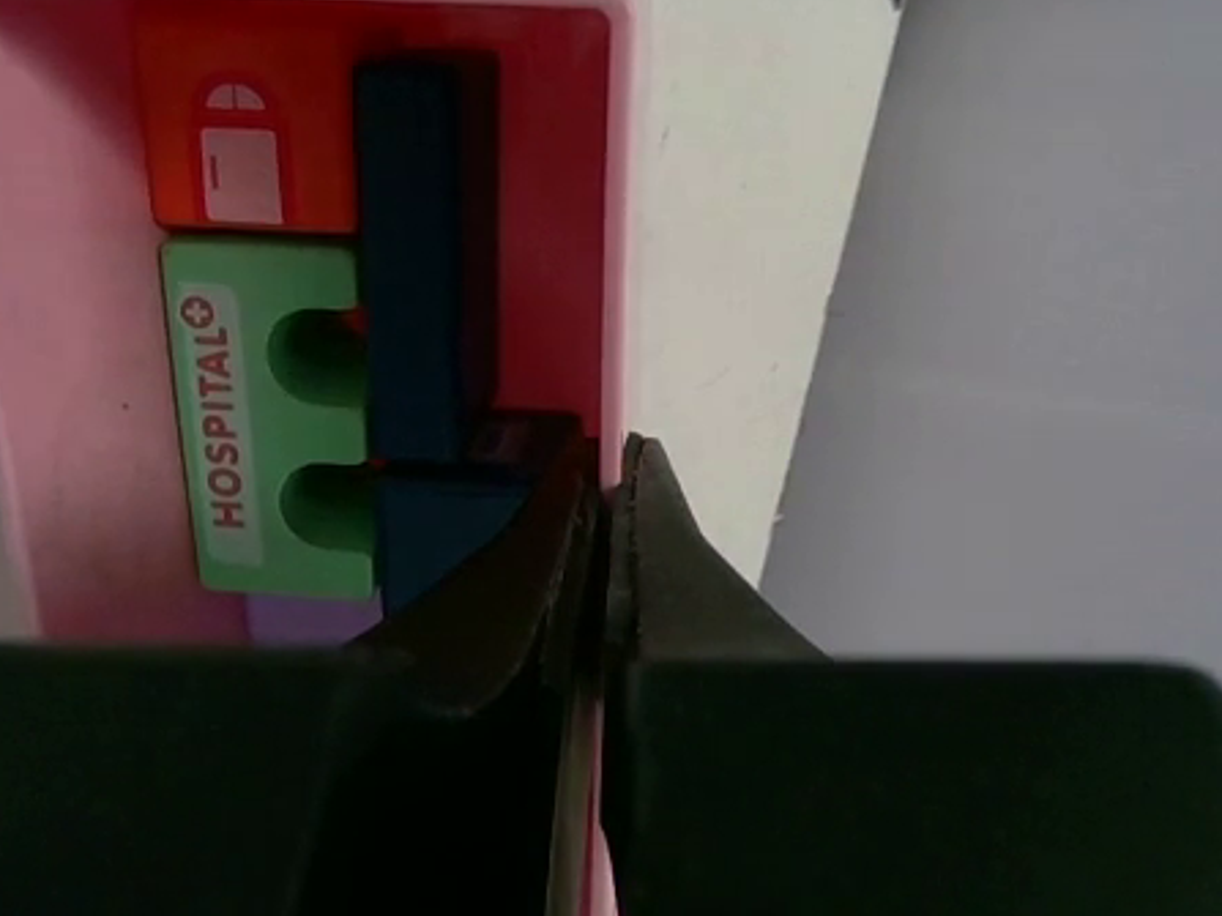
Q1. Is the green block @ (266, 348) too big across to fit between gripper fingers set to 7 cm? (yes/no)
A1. no

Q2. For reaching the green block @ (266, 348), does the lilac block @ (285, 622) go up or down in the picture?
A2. up

